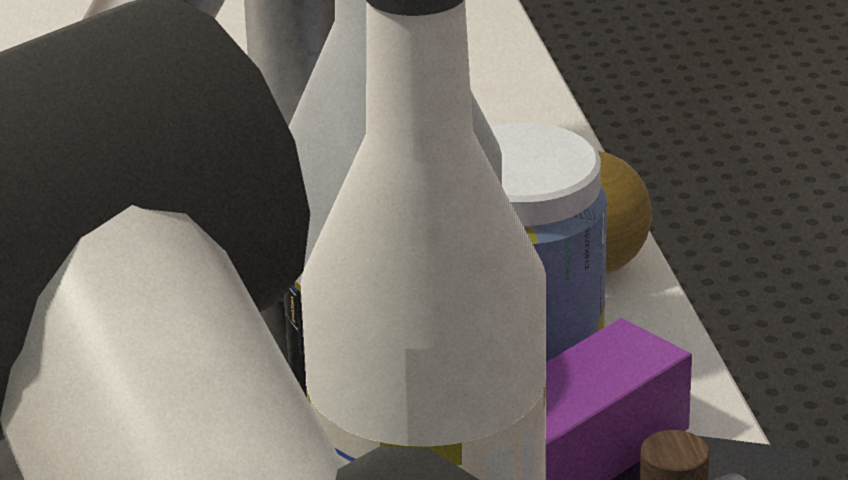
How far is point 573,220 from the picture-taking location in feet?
3.24

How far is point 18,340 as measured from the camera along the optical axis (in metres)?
0.57

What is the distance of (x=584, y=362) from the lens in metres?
0.97

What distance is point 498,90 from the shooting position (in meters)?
1.25

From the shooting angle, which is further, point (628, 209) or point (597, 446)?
point (628, 209)

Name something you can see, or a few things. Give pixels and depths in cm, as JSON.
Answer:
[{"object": "block", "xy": [612, 400], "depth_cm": 95.1}]

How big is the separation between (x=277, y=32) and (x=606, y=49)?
2.22m

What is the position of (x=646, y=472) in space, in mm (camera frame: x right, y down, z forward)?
(87, 91, 950)

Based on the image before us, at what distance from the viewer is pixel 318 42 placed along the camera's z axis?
3.514 feet

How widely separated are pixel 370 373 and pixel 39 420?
0.599 ft

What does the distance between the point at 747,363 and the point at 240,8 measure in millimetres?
1386

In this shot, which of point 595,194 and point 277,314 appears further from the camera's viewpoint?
point 595,194

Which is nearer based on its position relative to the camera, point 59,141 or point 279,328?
point 59,141

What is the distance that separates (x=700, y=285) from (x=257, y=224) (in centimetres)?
217.9

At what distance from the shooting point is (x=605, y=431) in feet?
3.13

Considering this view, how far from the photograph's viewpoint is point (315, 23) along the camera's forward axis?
3.497 ft

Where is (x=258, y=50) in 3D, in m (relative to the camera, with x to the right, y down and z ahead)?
(-0.073, -0.084, 1.078)

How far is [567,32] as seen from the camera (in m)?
3.31
